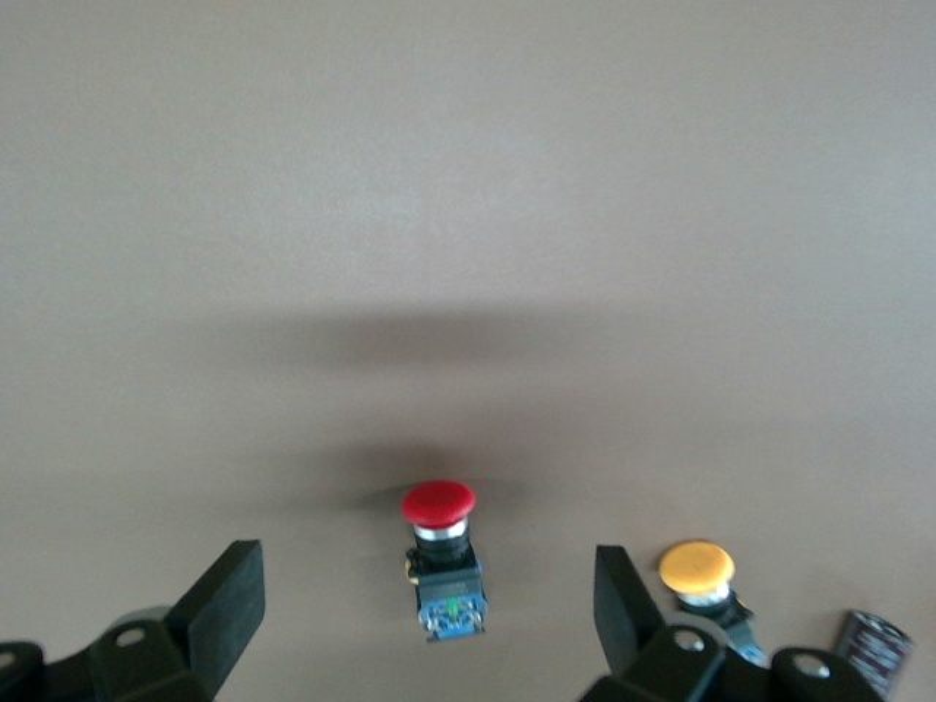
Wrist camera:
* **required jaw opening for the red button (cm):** 4
